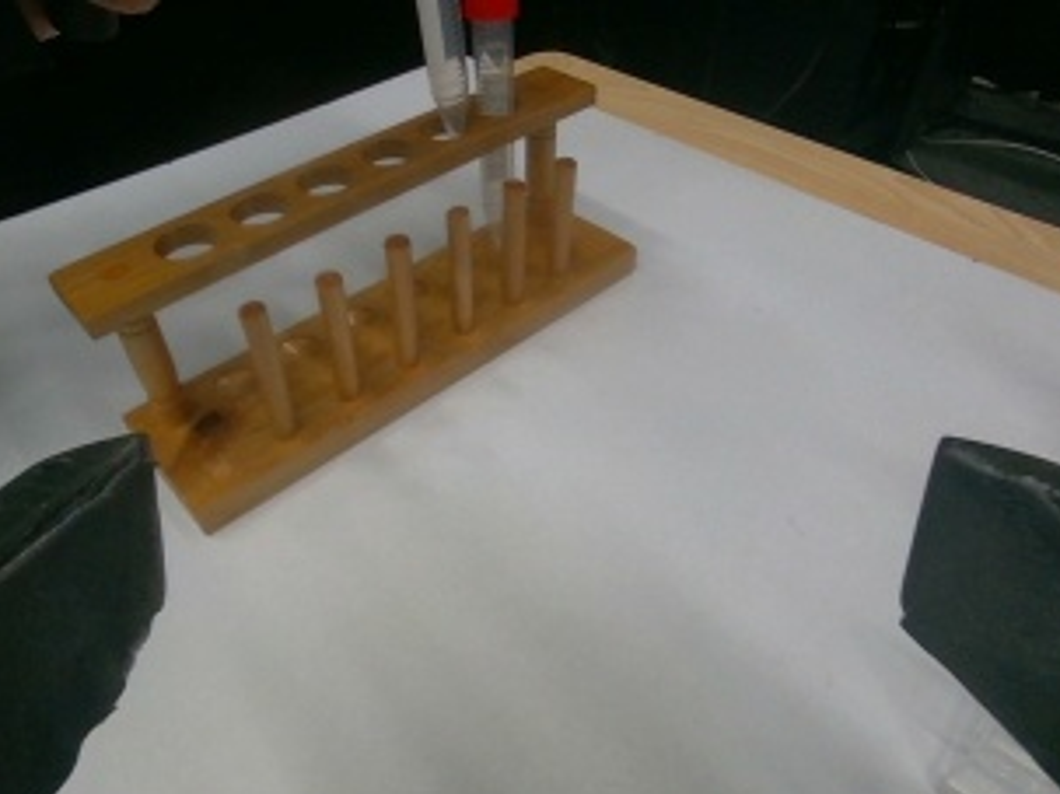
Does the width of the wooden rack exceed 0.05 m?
yes
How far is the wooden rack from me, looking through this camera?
0.301 m
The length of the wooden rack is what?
0.195 m
